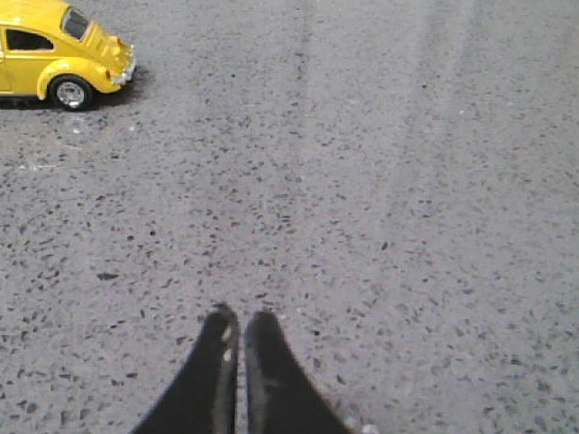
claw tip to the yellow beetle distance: 193 millimeters
